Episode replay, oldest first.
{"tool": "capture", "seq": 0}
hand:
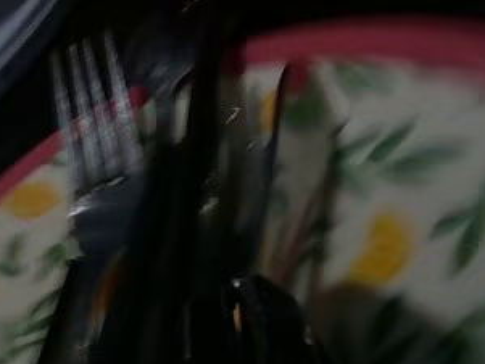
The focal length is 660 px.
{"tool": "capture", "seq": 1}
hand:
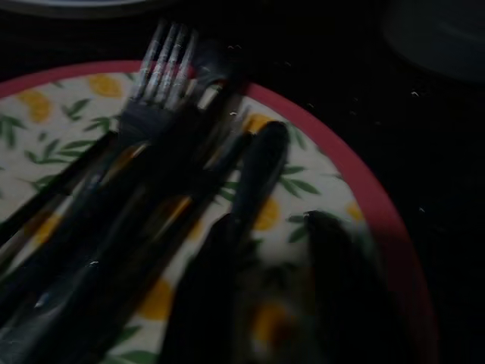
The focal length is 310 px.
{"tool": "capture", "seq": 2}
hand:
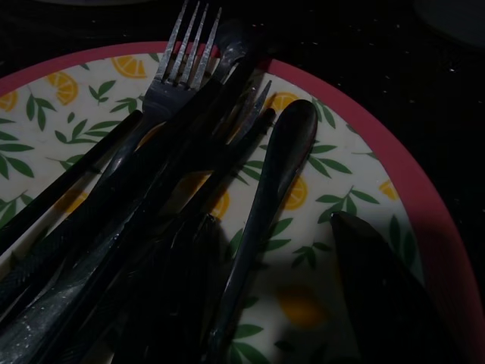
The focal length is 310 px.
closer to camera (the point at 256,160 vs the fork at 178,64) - The point at 256,160.
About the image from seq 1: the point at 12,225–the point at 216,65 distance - 11.3 centimeters.
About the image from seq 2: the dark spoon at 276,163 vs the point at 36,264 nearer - The point at 36,264.
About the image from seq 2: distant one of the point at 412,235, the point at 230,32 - The point at 230,32.
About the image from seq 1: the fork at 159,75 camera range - 15.3 centimeters.
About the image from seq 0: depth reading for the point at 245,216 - 14.0 centimeters.
